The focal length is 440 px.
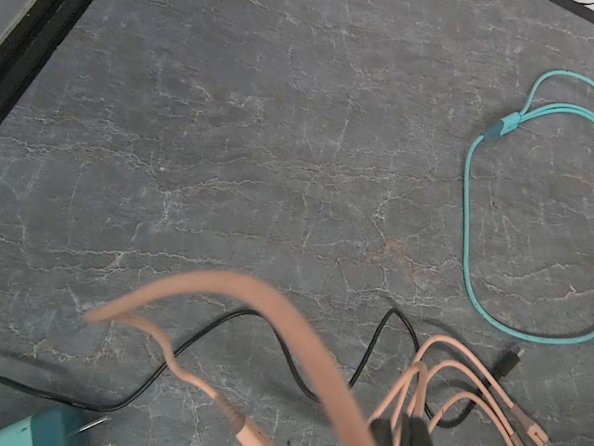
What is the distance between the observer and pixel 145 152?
0.325 meters

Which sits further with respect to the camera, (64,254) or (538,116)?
(538,116)

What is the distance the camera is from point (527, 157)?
33.9 cm

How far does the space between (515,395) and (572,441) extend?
0.050 meters

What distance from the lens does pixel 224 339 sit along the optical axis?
0.975ft

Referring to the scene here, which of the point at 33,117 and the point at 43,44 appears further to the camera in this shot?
the point at 43,44

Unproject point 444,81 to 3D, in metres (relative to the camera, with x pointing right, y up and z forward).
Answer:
(0.128, 0.114, 0.353)

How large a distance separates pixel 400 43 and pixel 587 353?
0.913ft

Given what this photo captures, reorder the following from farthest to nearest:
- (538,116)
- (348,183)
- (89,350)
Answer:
(538,116) → (348,183) → (89,350)

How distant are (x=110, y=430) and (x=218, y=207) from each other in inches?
5.16

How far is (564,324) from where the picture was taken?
30.5 cm

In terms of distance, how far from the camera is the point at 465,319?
30.4cm

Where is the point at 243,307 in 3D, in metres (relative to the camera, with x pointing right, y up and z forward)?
(-0.030, -0.049, 0.302)

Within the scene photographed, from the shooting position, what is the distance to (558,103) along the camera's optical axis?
0.352m

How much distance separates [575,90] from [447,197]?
0.574 feet

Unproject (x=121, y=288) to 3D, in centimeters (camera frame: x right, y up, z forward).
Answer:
(-10.1, -3.5, 30.3)

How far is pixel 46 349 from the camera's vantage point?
29.4 centimetres

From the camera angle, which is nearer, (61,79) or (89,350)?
(89,350)

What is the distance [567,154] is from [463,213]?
0.390 feet

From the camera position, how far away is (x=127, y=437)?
11.17 inches

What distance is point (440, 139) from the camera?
33.9cm

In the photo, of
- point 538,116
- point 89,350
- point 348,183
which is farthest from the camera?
point 538,116

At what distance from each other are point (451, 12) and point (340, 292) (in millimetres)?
259
